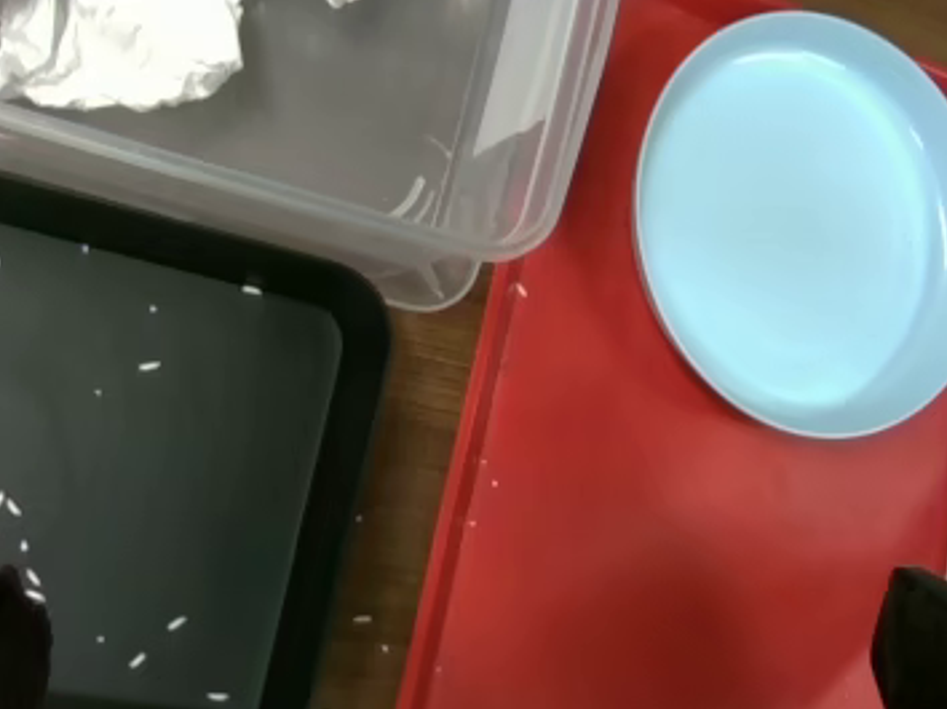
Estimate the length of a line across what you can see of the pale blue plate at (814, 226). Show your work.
Real span ≈ 18.5 cm
Opposite edges: (813, 14), (813, 434)
Apparent span = 434 − 14 = 420 px
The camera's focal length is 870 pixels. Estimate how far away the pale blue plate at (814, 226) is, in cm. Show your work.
Distance = focal length × real span ÷ apparent span = 870 × 18.5 ÷ 420 = 38.3 cm
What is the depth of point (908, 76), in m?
0.40
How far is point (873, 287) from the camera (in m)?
0.40
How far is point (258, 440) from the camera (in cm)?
31.2
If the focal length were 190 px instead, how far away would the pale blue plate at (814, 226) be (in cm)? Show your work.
Distance = focal length × real span ÷ apparent span = 190 × 18.5 ÷ 420 = 8.4 cm
